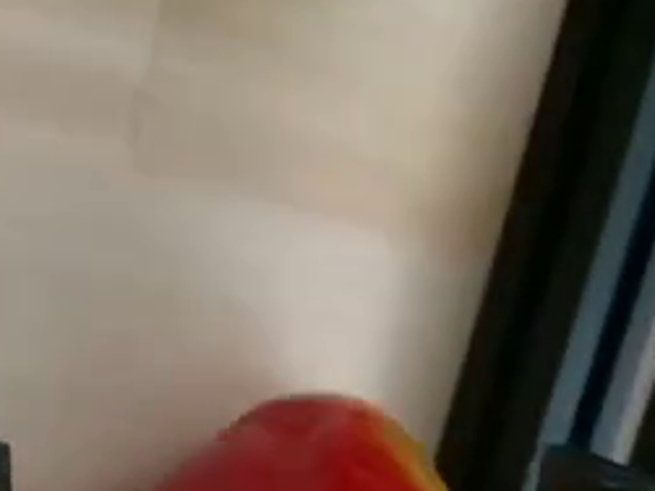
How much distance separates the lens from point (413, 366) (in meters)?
0.142

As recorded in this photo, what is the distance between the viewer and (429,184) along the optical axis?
139 mm

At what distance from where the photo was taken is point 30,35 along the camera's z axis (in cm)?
10.2

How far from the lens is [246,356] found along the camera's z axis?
0.125m

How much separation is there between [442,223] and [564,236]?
0.063 ft

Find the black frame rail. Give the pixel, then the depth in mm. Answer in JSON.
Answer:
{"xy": [609, 249], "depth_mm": 137}

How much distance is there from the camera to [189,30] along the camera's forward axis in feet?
0.372

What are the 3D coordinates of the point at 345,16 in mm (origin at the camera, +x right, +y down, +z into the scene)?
(2, -32, 127)

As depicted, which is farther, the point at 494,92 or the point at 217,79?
the point at 494,92

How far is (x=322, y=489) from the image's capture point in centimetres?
9.8

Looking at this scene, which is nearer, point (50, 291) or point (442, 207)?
point (50, 291)

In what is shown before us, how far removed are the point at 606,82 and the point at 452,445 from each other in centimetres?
6.3

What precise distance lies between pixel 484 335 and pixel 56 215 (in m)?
0.076

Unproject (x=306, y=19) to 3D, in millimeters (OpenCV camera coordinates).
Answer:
(-3, -31, 123)

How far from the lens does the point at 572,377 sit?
0.454 feet

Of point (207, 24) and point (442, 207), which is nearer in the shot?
point (207, 24)

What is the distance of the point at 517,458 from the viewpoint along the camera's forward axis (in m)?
0.139

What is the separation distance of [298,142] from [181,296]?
0.092 feet
